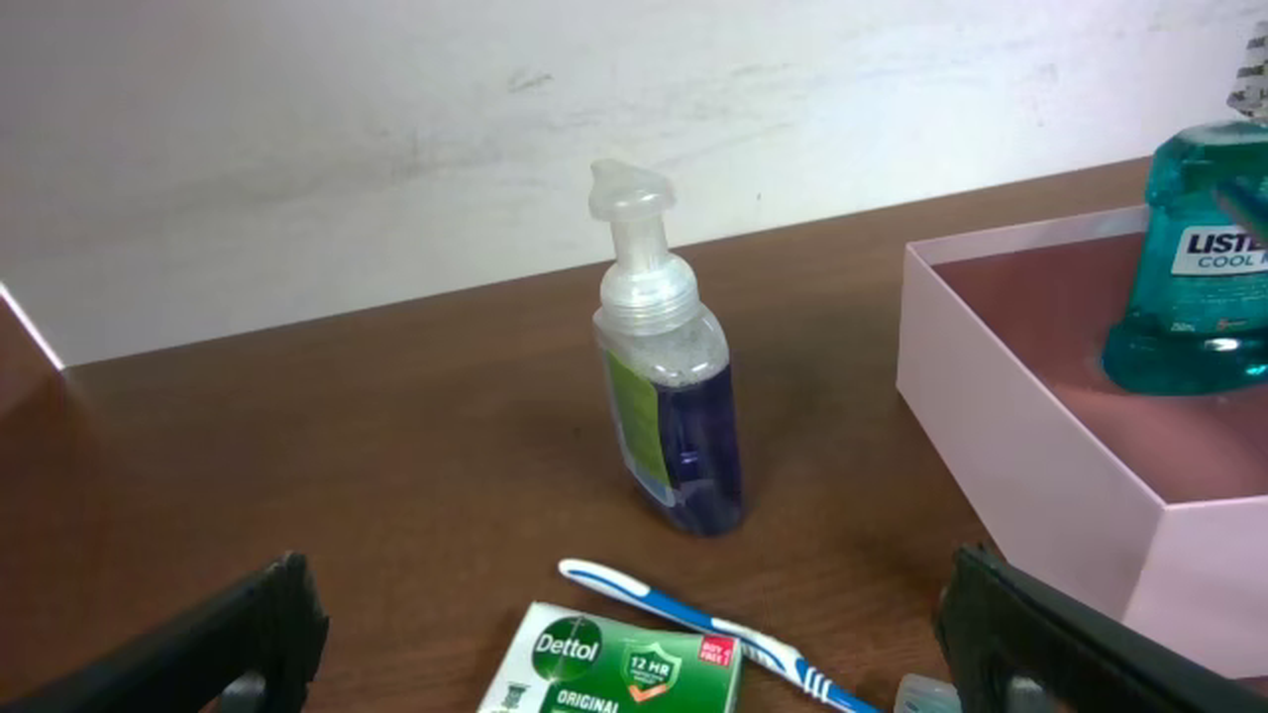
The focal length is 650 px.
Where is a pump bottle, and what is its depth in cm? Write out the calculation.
Location: (668, 375)
Endpoints: (602, 359), (724, 333)
Size in pixels = √((724 - 602)² + (359 - 333)²) = 125 px
True size ≈ 5.4 cm
Depth = focal length × true size / size in pixels = 650 × 5.4 / 125 = 28.1 cm
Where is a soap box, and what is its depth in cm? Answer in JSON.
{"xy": [634, 672], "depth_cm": 22.9}
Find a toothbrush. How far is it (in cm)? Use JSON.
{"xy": [682, 611], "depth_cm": 27.2}
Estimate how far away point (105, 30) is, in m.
0.497
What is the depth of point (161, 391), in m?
0.562
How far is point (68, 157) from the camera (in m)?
0.542
